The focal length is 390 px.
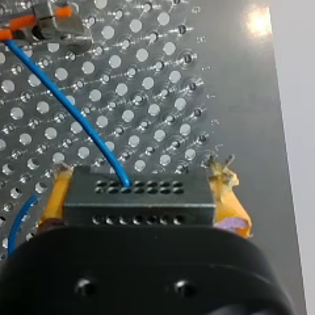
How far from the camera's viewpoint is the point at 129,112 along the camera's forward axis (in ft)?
0.97

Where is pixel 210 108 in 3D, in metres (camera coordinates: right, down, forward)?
(0.040, -0.037, 0.299)

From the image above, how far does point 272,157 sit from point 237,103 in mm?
52

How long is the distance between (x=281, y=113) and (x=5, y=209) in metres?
0.23

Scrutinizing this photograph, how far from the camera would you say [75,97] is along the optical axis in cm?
29.1

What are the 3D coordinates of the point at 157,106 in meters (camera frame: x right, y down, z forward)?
(0.000, -0.038, 0.297)

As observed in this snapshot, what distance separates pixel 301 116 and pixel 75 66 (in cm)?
18.0

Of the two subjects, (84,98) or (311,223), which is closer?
(84,98)

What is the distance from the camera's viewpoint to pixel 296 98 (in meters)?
0.32

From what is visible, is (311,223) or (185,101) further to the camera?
(311,223)

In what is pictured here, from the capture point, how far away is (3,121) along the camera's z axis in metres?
0.29

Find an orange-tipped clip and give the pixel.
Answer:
(24,30)

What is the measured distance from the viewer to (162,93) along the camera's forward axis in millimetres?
294

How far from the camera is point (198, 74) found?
0.958ft

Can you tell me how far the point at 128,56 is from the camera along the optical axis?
0.28 metres

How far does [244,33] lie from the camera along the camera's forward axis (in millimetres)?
286

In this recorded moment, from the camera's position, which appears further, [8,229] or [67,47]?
[8,229]

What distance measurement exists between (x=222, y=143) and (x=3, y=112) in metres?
0.17

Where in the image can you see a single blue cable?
(58,90)
